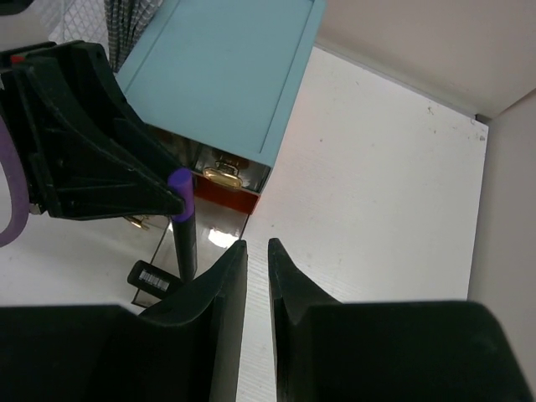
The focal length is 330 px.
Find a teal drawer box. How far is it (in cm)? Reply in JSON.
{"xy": [211, 75], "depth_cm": 31.9}
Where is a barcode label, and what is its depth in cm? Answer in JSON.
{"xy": [146, 276], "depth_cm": 31.5}
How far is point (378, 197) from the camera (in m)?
0.477
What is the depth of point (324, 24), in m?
0.551
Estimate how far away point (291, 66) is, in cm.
33.8
